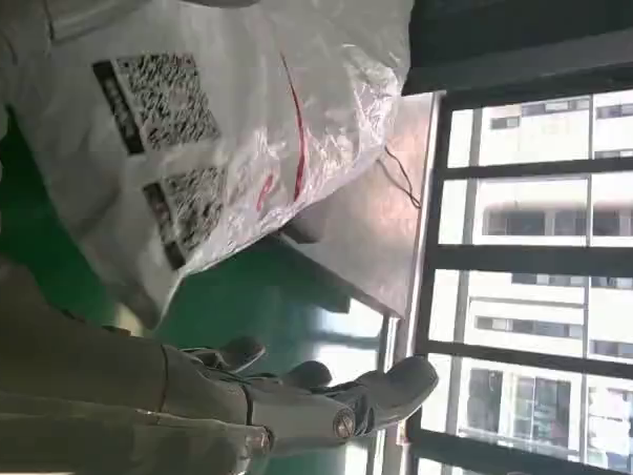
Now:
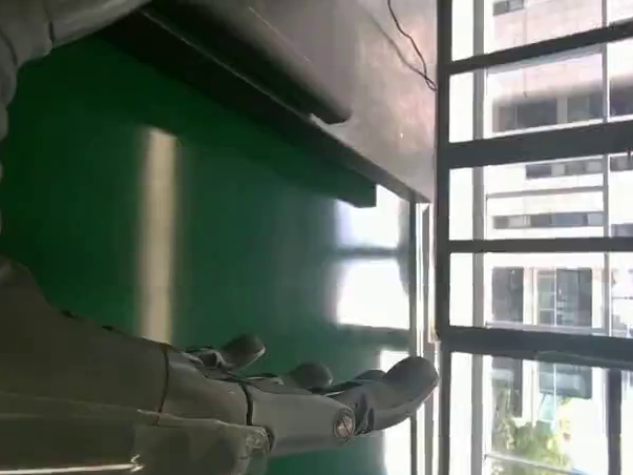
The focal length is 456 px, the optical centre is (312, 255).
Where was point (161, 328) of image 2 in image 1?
hidden
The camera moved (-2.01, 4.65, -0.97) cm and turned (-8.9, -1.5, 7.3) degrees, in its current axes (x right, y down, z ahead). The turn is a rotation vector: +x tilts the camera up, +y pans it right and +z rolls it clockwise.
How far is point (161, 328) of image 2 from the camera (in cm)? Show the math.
In image 1: hidden, so can't triangulate
Estimated depth ≈ 31.4 cm
